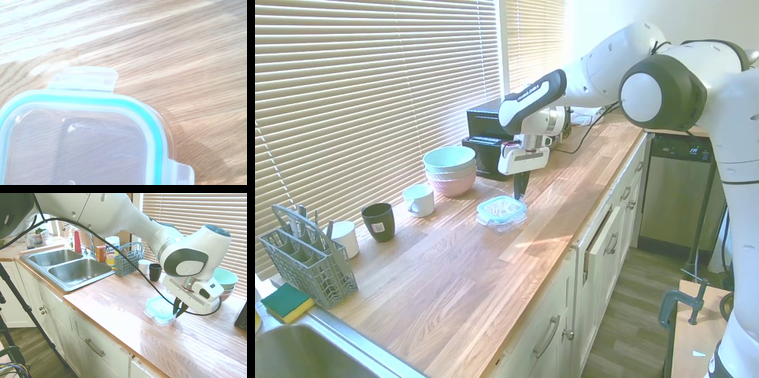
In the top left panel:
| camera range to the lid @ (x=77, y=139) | 0.227 meters. |
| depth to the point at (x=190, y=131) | 0.208 meters. |
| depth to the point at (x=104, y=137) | 0.221 meters. |
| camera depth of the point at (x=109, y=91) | 0.226 meters. |
